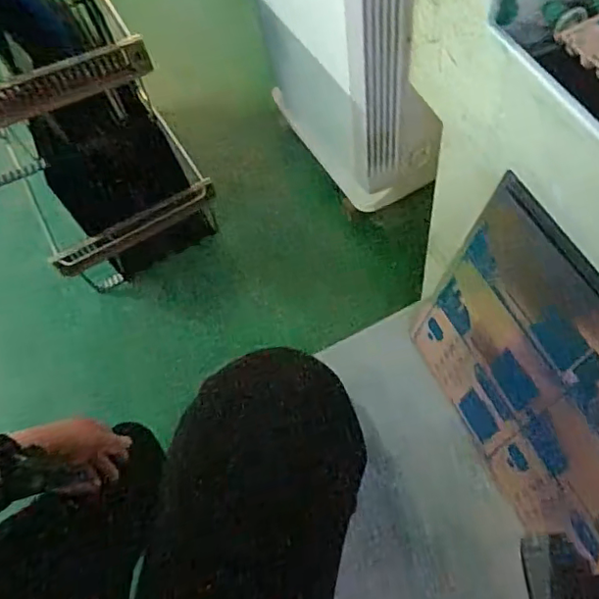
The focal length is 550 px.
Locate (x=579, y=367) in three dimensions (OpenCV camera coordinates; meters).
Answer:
(0.312, 0.073, 0.587)

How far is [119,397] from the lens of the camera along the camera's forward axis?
1.892m

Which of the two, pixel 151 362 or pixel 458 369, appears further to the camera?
pixel 151 362

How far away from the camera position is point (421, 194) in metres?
1.612

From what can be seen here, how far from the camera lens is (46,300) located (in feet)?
6.519

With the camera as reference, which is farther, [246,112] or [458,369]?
[246,112]

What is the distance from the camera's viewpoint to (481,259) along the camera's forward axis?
682mm

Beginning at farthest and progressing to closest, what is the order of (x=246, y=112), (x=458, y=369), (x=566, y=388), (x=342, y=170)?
(x=246, y=112)
(x=342, y=170)
(x=458, y=369)
(x=566, y=388)

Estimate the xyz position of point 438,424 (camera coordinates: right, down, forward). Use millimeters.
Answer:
(237, 197, 925)

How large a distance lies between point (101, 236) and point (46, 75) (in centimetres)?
48.0

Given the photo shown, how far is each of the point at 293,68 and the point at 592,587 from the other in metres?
1.723

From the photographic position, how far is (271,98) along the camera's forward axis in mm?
1879

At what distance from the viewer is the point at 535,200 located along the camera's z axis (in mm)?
584

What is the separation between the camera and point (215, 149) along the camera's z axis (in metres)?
1.957

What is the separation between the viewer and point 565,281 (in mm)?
585

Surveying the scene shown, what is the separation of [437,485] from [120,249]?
0.938 metres

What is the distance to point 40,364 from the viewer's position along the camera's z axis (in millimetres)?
1930

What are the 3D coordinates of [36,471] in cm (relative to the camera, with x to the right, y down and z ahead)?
(-25.1, 16.0, 62.2)

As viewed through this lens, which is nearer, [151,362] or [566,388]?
[566,388]

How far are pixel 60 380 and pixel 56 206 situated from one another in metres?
0.596

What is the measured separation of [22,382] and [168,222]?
2.672 ft

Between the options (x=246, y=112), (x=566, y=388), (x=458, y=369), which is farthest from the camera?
(x=246, y=112)

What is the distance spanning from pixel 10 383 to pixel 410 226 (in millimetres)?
1331
